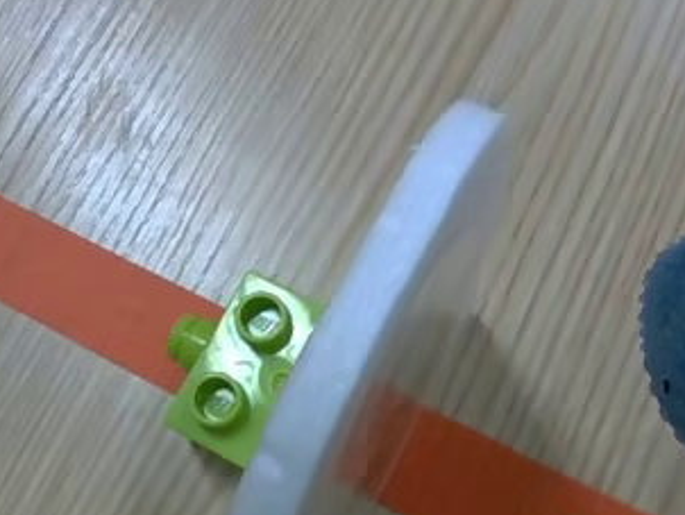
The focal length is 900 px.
Range to the lime-green brick seen at <241, 370>? -> About 16.2 centimeters.
Range to pixel <434, 39>? -> About 19.9 centimeters.
Range to pixel <100, 352>? -> About 18.0 centimeters.
